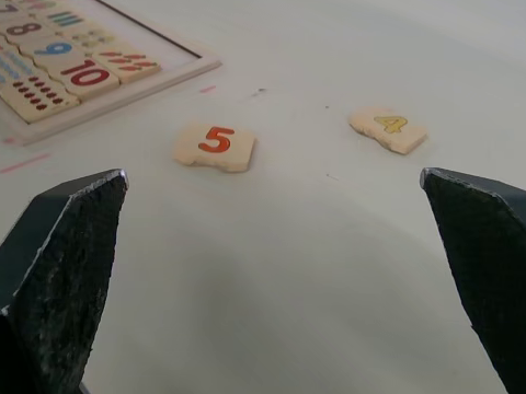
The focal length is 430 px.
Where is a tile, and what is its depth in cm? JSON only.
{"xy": [203, 145], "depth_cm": 20.7}
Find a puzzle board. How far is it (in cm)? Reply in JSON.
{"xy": [117, 41], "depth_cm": 27.7}
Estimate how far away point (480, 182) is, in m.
0.082
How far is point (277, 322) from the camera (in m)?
0.141
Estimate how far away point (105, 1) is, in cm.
33.1
